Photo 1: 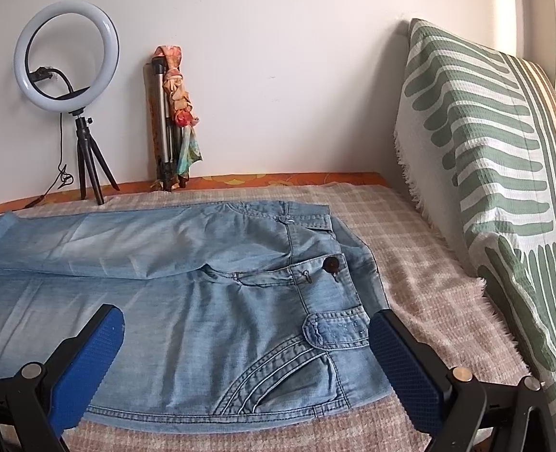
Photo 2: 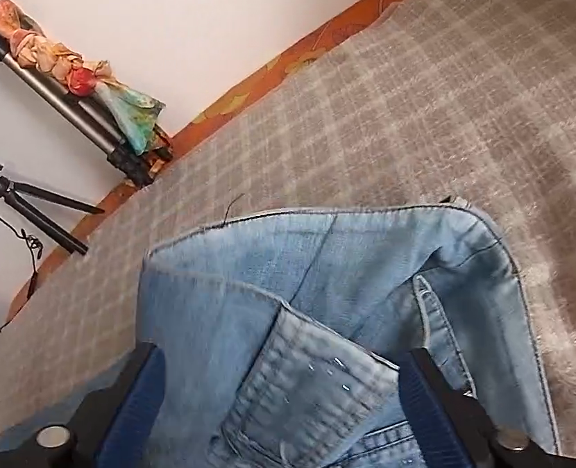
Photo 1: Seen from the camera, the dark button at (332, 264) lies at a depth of 15.8 inches.
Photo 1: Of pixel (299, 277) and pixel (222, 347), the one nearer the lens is pixel (222, 347).
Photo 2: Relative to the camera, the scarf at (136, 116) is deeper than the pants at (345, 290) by 11.5 inches.
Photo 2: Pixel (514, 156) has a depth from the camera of 9.3 inches.
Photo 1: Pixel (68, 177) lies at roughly 25.5 inches from the camera.
